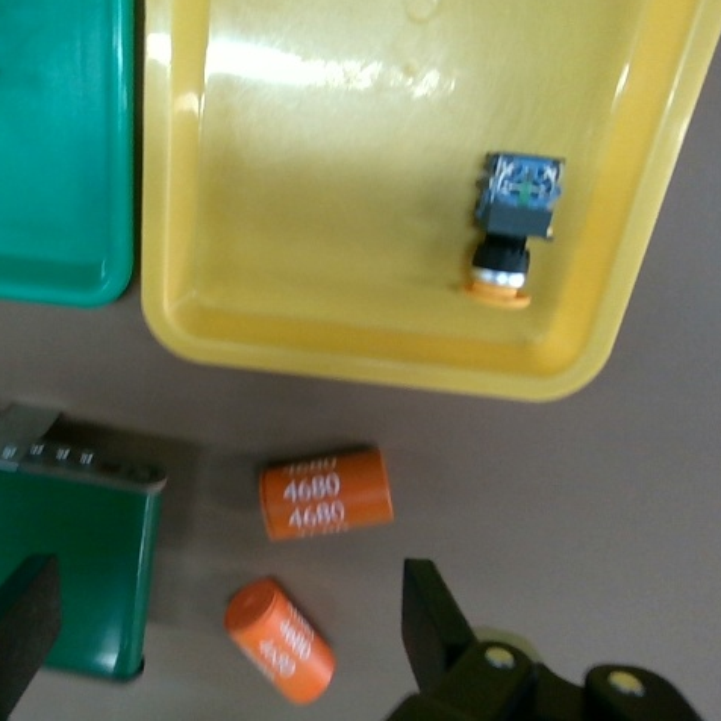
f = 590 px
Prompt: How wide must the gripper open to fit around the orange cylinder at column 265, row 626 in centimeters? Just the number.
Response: 4.6

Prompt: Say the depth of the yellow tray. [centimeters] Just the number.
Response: 31.5

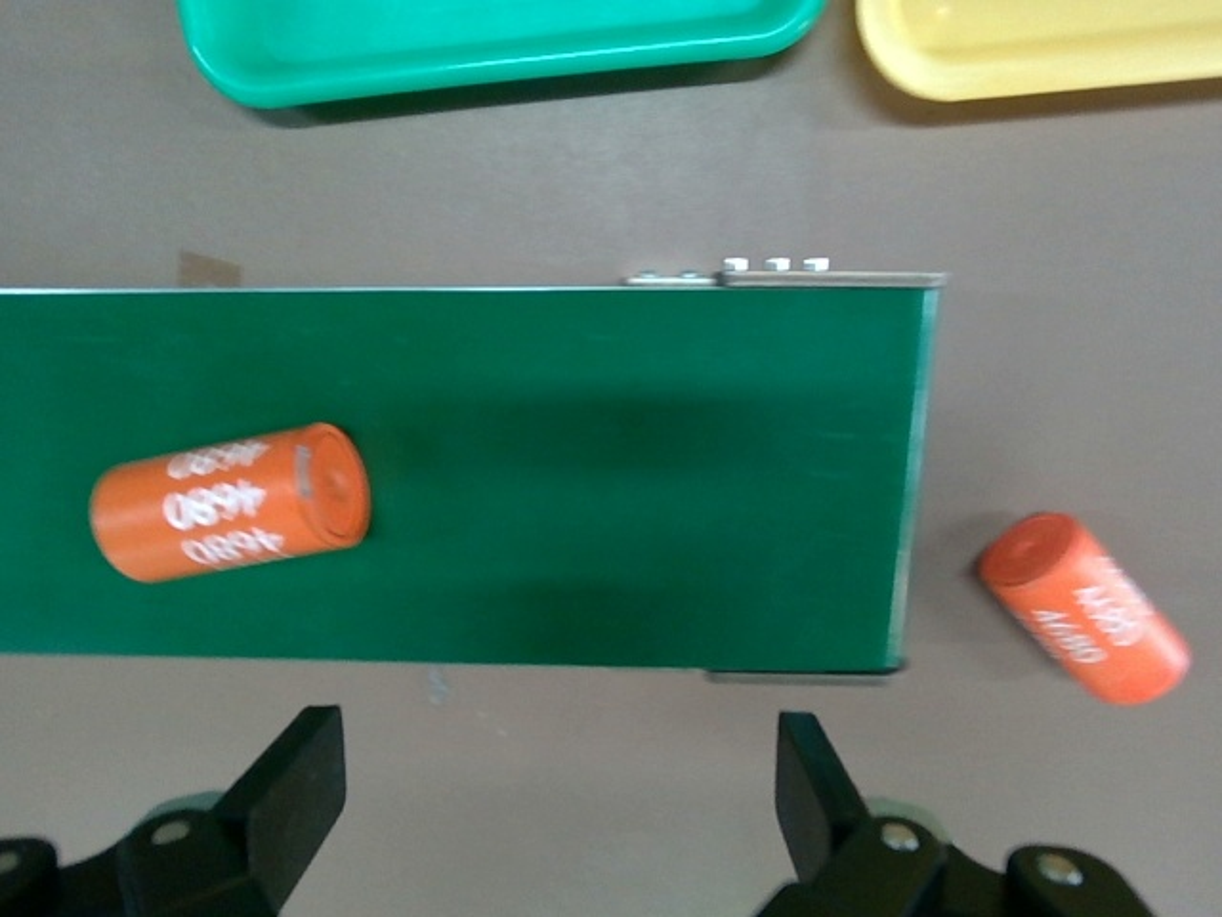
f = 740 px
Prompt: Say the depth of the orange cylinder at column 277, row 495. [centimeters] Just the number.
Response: 25.0

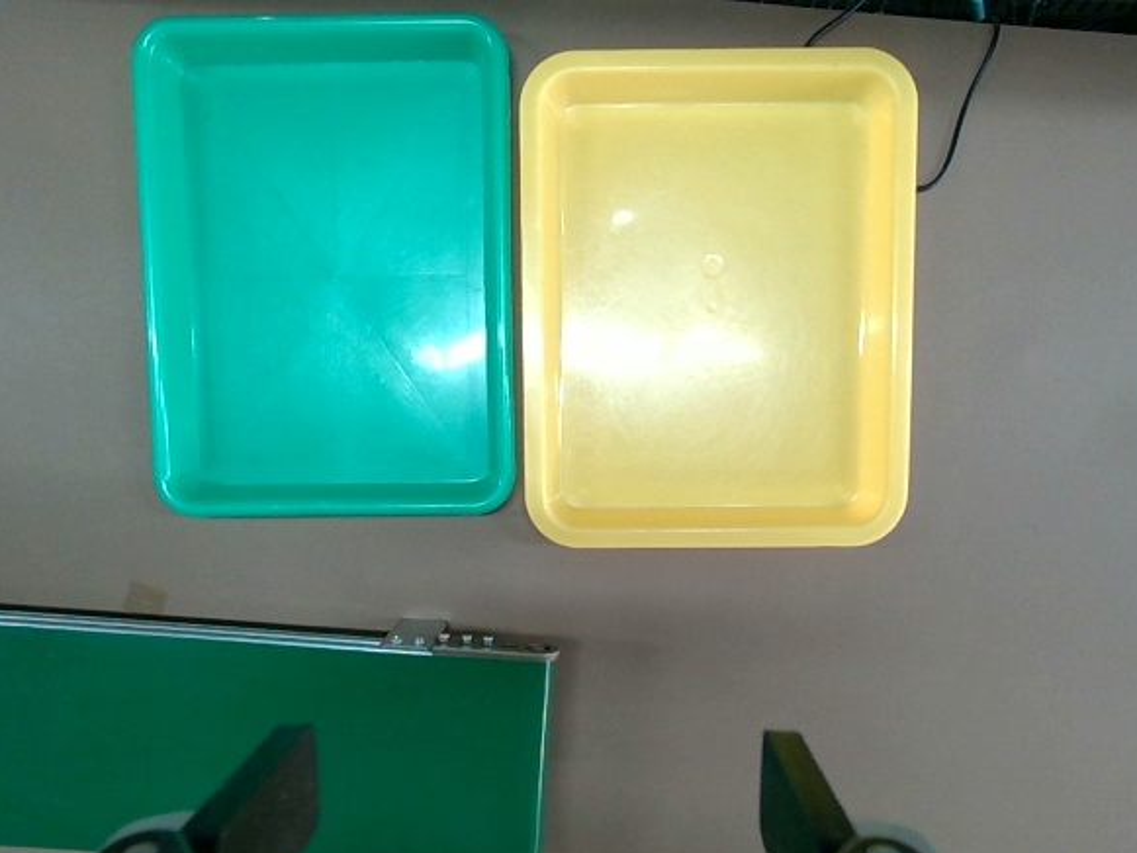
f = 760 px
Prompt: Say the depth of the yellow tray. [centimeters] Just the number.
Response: 53.2

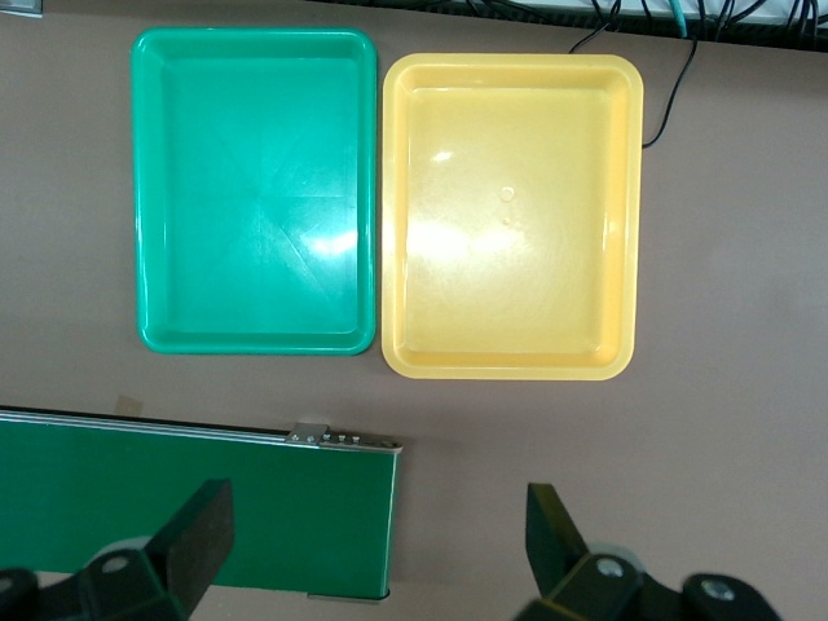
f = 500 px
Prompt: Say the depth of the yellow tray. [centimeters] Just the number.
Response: 53.7

